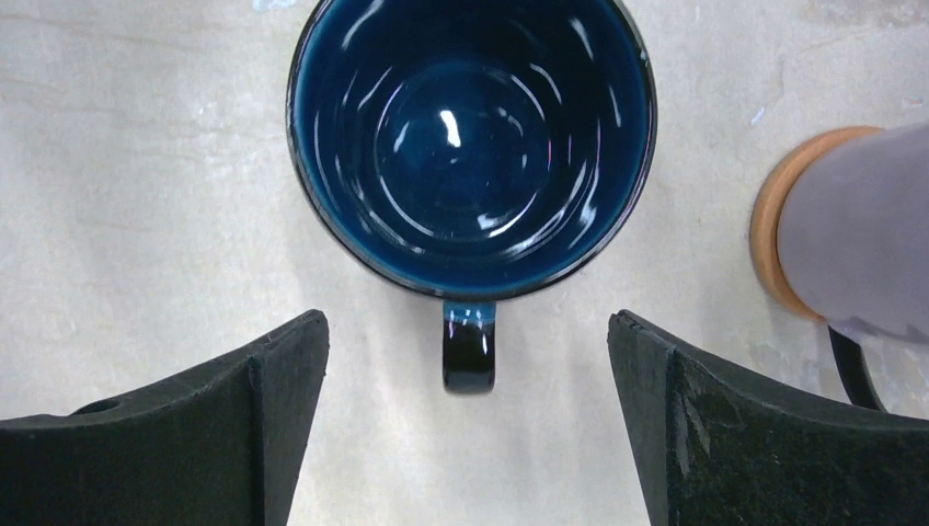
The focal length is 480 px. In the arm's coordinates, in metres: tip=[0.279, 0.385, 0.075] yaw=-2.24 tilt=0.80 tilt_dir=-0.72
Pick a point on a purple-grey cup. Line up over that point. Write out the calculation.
Purple-grey cup: pixel (866, 230)
Going straight down, the gripper lands at: (468, 319)
Gap right in the picture ≈ 0.139 m
Gap up in the picture ≈ 0.028 m
Picture right, in the arm's axes = (cos(yaw), sin(yaw)) = (cos(-2.24), sin(-2.24)) = (-0.620, -0.784)
Picture up, in the arm's axes = (-sin(yaw), cos(yaw)) = (0.784, -0.620)
Move = gap right × picture right + gap up × picture up = 0.139 × (-0.620, -0.784) + 0.028 × (0.784, -0.620) = (-0.064, -0.126) m
Goal = tip + move = (0.279, 0.385) + (-0.064, -0.126) = (0.215, 0.259) m
Distance to move = √((-0.064)² + (-0.126)²) = 0.141 m
Lined up to begin with (within 0.02 m)? 0.141 ≥ 0.02, so no
